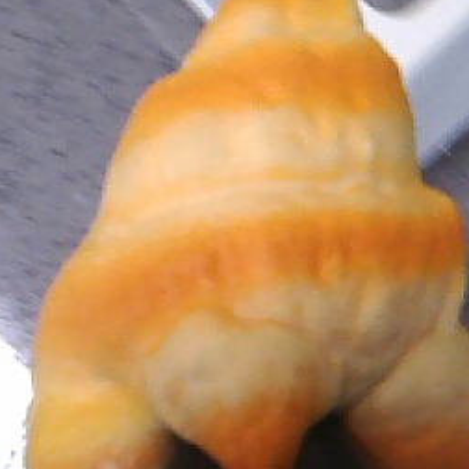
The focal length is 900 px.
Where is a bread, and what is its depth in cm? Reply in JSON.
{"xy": [266, 278], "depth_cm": 11.1}
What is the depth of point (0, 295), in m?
0.274
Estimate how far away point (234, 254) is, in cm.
11.3
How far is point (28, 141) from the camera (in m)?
0.282
